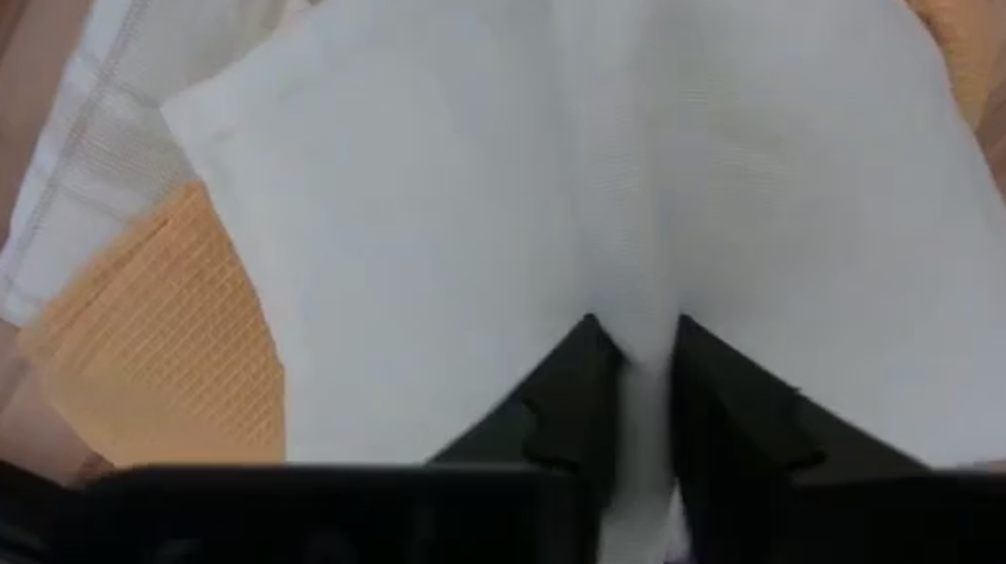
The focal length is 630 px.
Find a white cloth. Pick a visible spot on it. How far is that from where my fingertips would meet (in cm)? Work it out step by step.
Where the fingertips would meet: at (646, 351), depth ≈ 11.0 cm
White cloth: at (604, 177), depth ≈ 10.9 cm
Forward = object depth - fingertip depth = 10.9 - 11.0 = -0.1 cm
Right of the fingertips ≈ -0.7 cm
Down from the fingertips ≈ -3.0 cm
Distance = √(forward² + right² + down²) = √((-0.1)² + (-0.7)² + (-3.0)²) = 3.1 cm
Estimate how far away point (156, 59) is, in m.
0.152
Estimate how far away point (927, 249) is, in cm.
13.4
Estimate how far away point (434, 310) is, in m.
0.139
